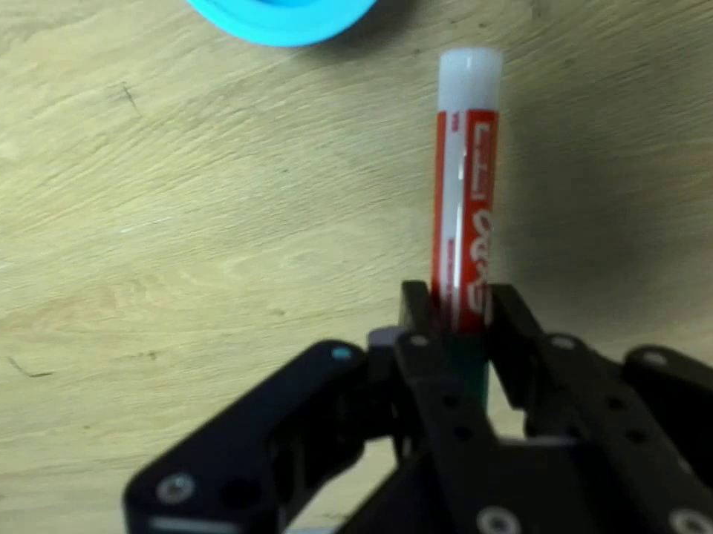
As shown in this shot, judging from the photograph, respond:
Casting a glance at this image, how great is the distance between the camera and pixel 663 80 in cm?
28.0

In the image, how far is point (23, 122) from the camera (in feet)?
1.104

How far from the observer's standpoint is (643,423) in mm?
93

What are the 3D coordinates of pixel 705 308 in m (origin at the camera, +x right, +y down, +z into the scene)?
(0.210, 0.025, 0.330)

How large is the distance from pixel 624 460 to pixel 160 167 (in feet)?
1.022

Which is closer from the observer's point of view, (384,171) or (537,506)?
(537,506)

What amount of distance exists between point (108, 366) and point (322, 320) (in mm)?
192

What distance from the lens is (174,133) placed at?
1.046 feet

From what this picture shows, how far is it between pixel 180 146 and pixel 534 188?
0.678ft

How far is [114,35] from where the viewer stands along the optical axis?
301 millimetres

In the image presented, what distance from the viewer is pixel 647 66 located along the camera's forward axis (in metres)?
0.277

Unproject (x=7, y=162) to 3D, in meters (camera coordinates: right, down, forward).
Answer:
(-0.228, -0.068, 0.353)

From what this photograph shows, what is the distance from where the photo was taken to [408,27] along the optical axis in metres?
0.275

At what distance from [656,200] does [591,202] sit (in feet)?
0.111

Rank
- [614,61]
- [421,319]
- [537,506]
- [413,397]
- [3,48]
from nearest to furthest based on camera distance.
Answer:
[537,506]
[413,397]
[421,319]
[614,61]
[3,48]

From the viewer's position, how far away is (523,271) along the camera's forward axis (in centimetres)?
33.5

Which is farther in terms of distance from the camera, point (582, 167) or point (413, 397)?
point (582, 167)

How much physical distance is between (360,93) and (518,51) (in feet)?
0.275

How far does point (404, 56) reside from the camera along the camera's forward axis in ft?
0.926

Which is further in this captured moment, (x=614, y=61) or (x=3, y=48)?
(x=3, y=48)

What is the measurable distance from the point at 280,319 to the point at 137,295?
10.6 cm

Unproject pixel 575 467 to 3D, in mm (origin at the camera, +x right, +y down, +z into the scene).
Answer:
(36, 33, 90)

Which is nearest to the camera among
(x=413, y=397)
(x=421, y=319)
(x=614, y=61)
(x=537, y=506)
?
(x=537, y=506)
